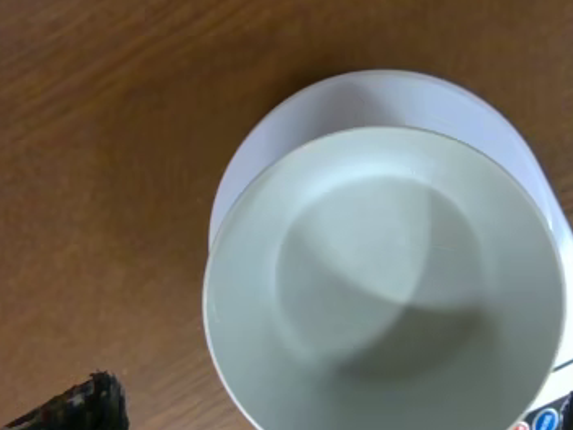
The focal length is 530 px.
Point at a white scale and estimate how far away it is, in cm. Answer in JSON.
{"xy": [376, 96], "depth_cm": 21.2}
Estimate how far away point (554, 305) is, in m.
0.173
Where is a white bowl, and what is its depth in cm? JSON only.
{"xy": [383, 305], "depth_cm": 22.0}
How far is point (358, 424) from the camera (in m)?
0.203
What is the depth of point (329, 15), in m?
0.246
